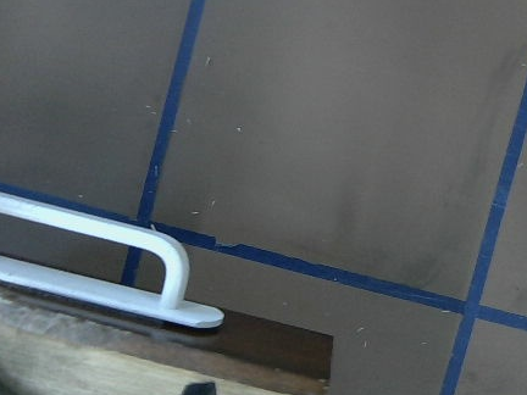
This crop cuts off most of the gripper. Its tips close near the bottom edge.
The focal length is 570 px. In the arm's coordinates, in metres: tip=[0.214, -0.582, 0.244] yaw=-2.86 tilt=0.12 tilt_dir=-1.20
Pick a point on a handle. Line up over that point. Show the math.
Handle: pixel (98, 226)
Going straight down, the gripper lands at: (368, 270)
Offset right in the picture ≈ -0.123 m
Offset up in the picture ≈ 0.043 m
Picture right, in the arm's axes = (cos(yaw), sin(yaw)) = (cos(-2.86), sin(-2.86)) = (-0.961, -0.278)
Picture up, in the arm's axes = (-sin(yaw), cos(yaw)) = (0.278, -0.961)
Move = offset right × picture right + offset up × picture up = -0.123 × (-0.961, -0.278) + 0.043 × (0.278, -0.961) = (0.130, -0.007) m
New position = tip + move = (0.214, -0.582) + (0.130, -0.007) = (0.344, -0.589) m
Length of the move = √(0.130² + (-0.007)²) = 0.130 m
Lined up to begin with (within 0.02 m)? 0.130 ≥ 0.02, so no
